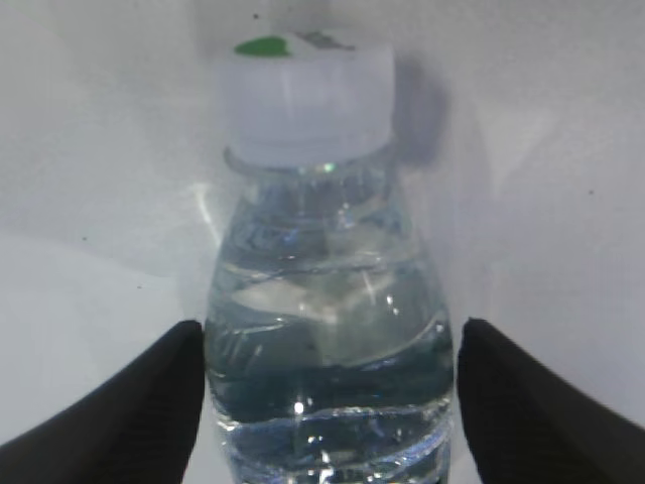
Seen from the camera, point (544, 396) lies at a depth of 8.3 centimeters.
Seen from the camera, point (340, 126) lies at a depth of 11.6 centimeters.
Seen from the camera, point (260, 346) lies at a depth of 11.2 centimeters.
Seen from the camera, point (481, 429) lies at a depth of 10.4 centimeters.
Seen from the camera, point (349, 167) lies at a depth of 12.1 centimeters.
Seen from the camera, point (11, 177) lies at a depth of 13.2 centimeters.
